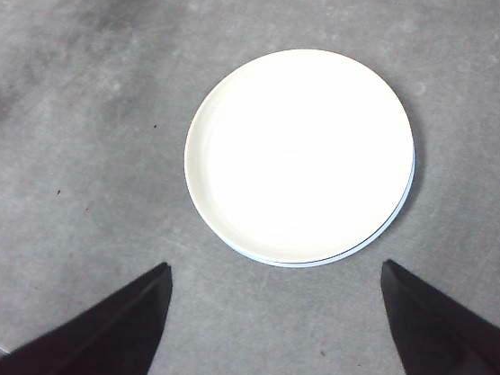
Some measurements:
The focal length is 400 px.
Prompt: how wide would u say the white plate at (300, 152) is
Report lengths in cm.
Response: Width-wise, the white plate at (300, 152) comes in at 20.9 centimeters.

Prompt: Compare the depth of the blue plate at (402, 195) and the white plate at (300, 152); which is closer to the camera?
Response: Of the blue plate at (402, 195) and the white plate at (300, 152), the lower depth value goes to the blue plate.

